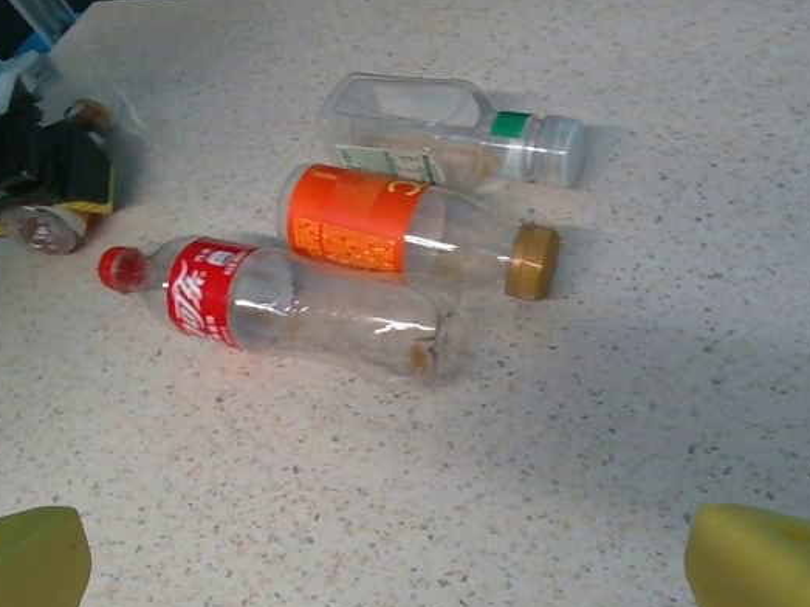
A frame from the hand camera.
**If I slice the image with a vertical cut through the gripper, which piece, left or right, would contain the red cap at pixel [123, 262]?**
Left.

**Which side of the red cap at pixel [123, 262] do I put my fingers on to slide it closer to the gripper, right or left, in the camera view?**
Left.

